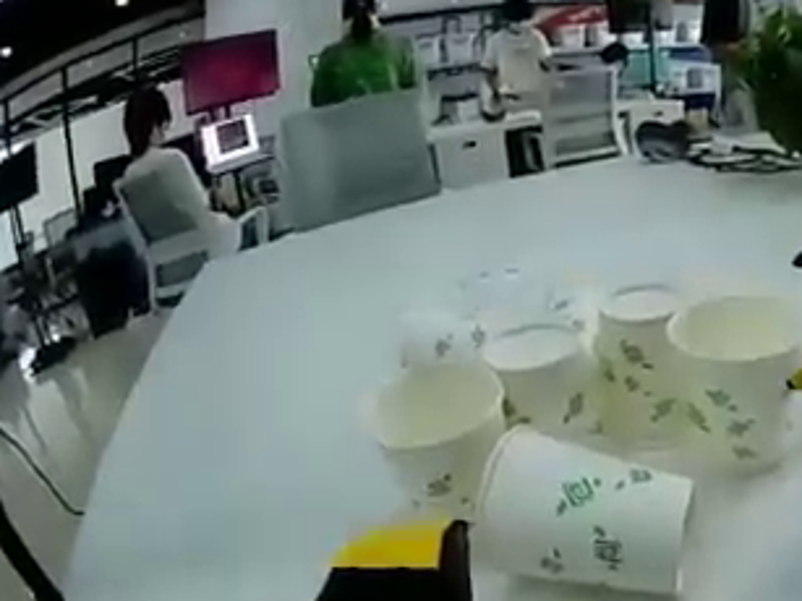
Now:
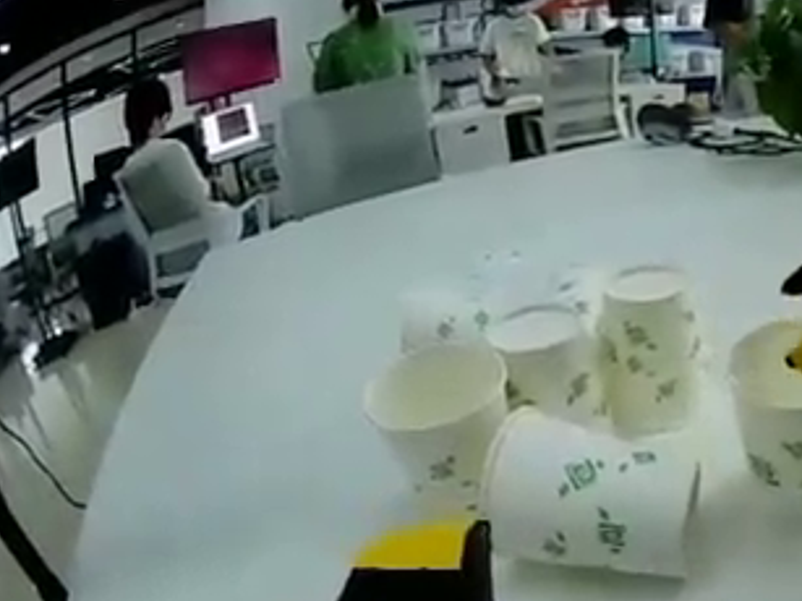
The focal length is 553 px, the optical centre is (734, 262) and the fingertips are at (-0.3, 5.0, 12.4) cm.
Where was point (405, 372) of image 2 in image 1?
[402, 389]
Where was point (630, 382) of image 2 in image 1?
[627, 401]
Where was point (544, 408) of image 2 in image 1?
[541, 426]
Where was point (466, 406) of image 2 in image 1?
[463, 423]
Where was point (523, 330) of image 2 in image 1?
[520, 348]
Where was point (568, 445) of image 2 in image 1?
[564, 463]
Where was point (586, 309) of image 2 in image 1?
[583, 327]
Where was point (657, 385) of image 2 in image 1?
[653, 404]
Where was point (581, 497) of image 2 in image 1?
[578, 515]
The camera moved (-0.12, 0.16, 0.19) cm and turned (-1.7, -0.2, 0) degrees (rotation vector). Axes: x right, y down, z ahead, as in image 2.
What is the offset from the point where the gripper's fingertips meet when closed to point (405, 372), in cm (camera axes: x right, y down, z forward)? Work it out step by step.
Match in image 1: (402, 389)
Lens distortion: too large to triangulate
Estimated depth ≈ 23.4 cm
Right of the camera ≈ -16.3 cm
Down from the camera ≈ 5.4 cm
Offset = (right, down, depth) - fingertips = (-16.3, 5.4, 23.4) - (-0.3, 5.0, 12.4) = (-16.0, 0.4, 11.0) cm
Is that point where the fingertips would close? no
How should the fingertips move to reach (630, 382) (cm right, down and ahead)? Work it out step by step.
Match in image 1: (627, 401)
Lens distortion: small
With the camera's turn undone = (627, 401) rotated by (1.7, 0.2, 0) degrees = (630, 384)
Parallax in y = 384 - 382 = 2 px, too small to triangulate
Estimated depth ≈ 31.1 cm
Right of the camera ≈ -6.0 cm
Down from the camera ≈ 7.0 cm
Offset = (right, down, depth) - fingertips = (-6.0, 7.0, 31.1) - (-0.3, 5.0, 12.4) = (-5.7, 2.0, 18.7) cm
Is that point where the fingertips would close? no
